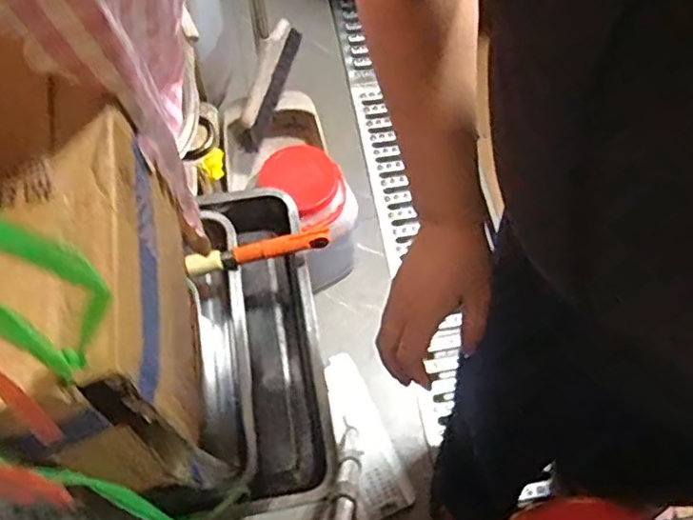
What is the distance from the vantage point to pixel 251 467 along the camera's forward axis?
749mm

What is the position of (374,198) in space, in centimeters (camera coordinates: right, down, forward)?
(6.9, -15.0, 156.5)

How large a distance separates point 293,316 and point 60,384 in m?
0.558

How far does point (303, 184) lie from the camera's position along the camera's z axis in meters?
1.176

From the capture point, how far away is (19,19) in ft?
0.908

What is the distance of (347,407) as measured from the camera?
4.261ft

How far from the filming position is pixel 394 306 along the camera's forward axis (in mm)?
509

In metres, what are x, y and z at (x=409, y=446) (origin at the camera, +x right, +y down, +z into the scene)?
(0.127, 0.374, 1.290)

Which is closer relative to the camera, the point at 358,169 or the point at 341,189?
the point at 341,189

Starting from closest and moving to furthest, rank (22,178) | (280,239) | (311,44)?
(22,178), (280,239), (311,44)

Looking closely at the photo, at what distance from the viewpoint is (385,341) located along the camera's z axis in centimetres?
51.9

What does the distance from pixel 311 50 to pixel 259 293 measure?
118.4cm

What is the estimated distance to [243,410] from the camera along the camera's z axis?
0.776 metres

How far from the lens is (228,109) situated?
5.013ft

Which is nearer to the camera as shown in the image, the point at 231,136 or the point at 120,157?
the point at 120,157

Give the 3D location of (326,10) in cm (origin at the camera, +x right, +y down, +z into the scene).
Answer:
(-5.9, -71.2, 183.6)

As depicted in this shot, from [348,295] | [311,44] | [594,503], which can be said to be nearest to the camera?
[594,503]

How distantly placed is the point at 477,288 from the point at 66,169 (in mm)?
299

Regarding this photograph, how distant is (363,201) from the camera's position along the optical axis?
1.565 metres

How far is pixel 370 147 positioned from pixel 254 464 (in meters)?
1.036

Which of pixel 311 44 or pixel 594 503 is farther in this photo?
pixel 311 44

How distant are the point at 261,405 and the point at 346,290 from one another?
633mm

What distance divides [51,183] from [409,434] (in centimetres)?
108.6
